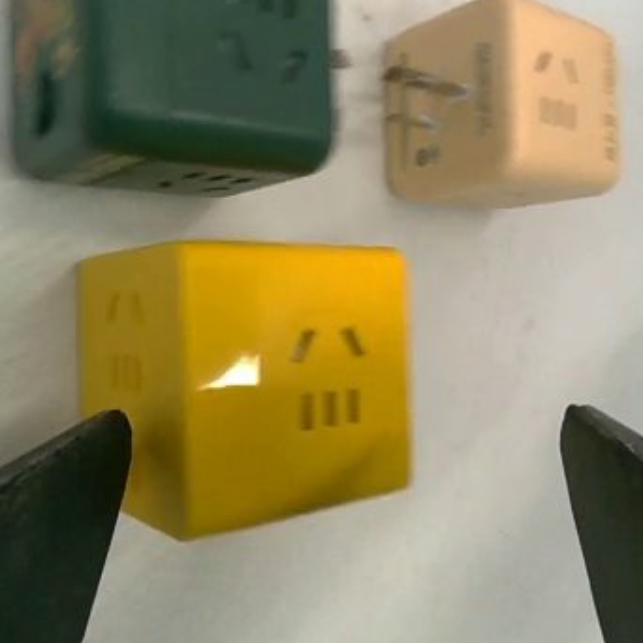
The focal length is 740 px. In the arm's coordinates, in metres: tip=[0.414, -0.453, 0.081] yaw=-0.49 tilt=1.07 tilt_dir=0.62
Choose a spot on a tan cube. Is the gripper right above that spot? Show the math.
Tan cube: at (502, 83)
Where the gripper would land: (315, 412)
Gap right in the image ≈ 0.067 m
Gap up in the image ≈ 0.089 m
Image right, in the arm's axes = (cos(yaw), sin(yaw)) = (cos(-0.49), sin(-0.49)) = (0.882, -0.471)
Image up, in the arm's axes = (-sin(yaw), cos(yaw)) = (0.471, 0.882)
Move = gap right * image right + gap up * image up = 0.067 * (0.882, -0.471) + 0.089 * (0.471, 0.882) = (0.101, 0.047) m
Goal = tip + move = (0.414, -0.453) + (0.101, 0.047) = (0.515, -0.406) m
Distance to move = sqrt(0.101^2 + 0.047^2) = 0.111 m
Lined up (within 0.02 m)? 0.111 >= 0.02, so no
